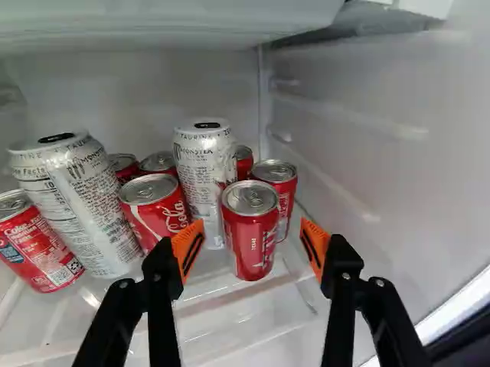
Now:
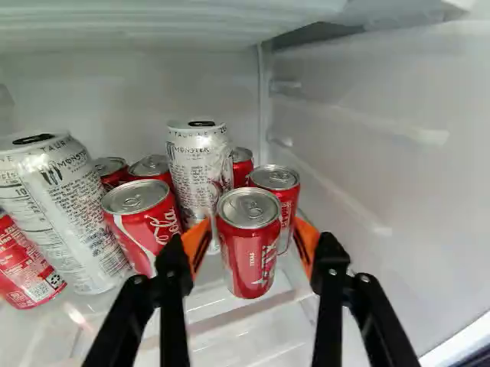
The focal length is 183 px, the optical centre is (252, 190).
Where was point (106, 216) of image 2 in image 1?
[123, 207]
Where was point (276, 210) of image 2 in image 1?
[274, 200]
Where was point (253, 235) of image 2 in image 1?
[255, 221]
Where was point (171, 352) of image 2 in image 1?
on the gripper
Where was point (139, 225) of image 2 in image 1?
[152, 214]
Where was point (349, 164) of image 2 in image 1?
[342, 158]
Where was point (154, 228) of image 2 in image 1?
[165, 217]
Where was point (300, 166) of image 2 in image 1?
[298, 160]
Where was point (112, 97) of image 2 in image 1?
[119, 96]
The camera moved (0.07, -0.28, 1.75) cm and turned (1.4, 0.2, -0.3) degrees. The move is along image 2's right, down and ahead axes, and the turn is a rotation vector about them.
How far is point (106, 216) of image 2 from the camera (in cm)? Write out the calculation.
Same point in image 1: (123, 207)
Lens distortion: small
Without the rotation = (123, 207) rotated by (-1.4, -0.2, 0.3) degrees = (122, 211)
Shift in x = 122 - 106 = 16 px
Pixels from centre = 122 - 252 = -130 px
Depth = (focal length * move right - pixels from centre * move ahead) / shift = (183 * 0.07 - (-130) * 1.75) / 16 = (12.81 - (-227.5)) / 16 = 240.31 / 16 = 15.0 cm
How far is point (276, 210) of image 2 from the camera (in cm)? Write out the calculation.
Same point in image 1: (274, 200)
Lens distortion: small
Without the rotation = (274, 200) rotated by (-1.4, -0.2, 0.3) degrees = (273, 205)
Shift in y = 205 - 210 = -5 px, too small to triangulate
Estimated depth: about 15.3 cm
